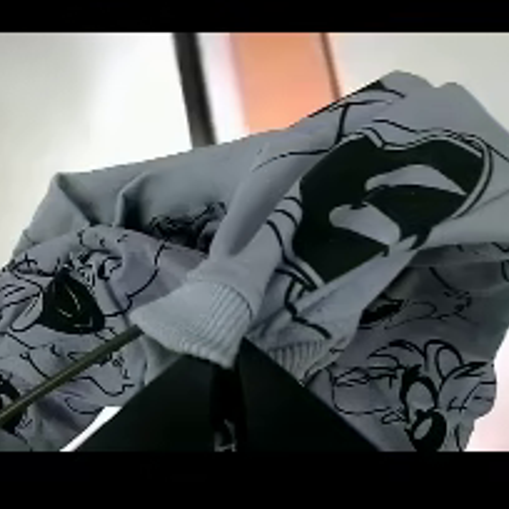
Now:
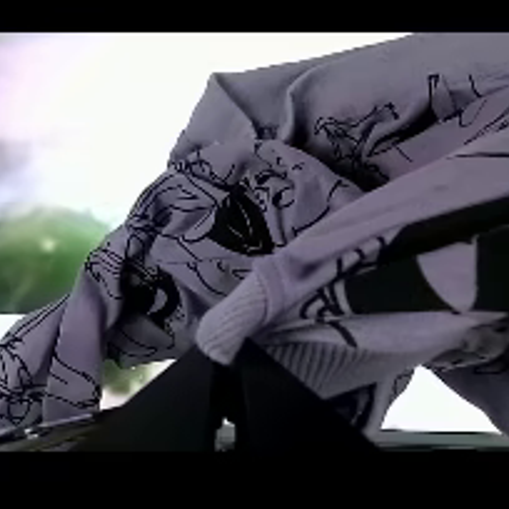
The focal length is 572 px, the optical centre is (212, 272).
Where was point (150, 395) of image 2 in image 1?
on the gripper
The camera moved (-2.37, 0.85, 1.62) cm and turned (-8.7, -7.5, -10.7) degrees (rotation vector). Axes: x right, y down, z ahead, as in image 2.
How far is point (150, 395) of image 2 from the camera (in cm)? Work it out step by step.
In image 1: it moves with the camera, so can't triangulate
Estimated depth ≈ 14.5 cm
